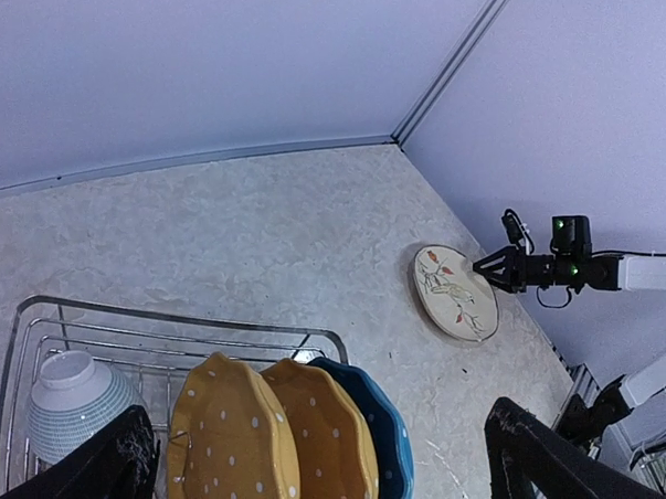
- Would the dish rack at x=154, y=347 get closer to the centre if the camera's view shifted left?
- Yes.
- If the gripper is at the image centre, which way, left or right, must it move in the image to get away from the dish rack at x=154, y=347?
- Right.
